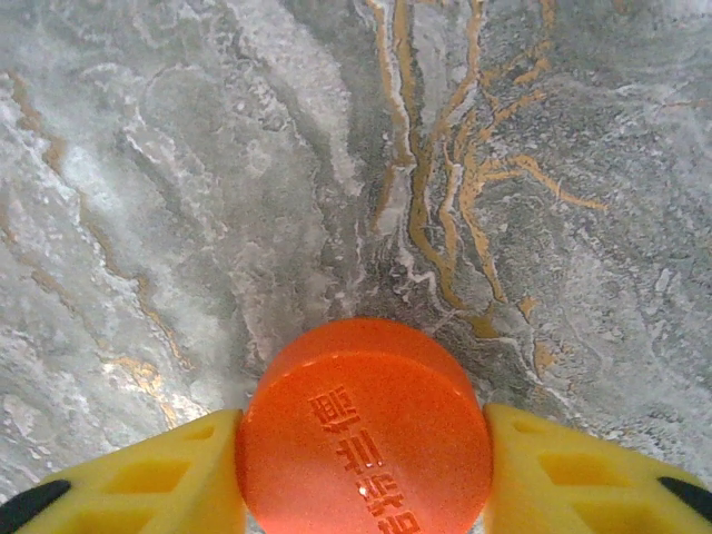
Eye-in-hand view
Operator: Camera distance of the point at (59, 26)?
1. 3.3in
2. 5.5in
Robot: 1
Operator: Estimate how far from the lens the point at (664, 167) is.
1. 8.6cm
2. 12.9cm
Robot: 1
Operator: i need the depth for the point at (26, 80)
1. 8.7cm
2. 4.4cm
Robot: 1
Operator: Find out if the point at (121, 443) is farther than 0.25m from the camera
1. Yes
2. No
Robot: 2
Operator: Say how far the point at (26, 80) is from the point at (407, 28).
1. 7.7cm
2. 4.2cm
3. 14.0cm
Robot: 1
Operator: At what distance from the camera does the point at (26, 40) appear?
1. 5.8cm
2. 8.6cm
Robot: 2
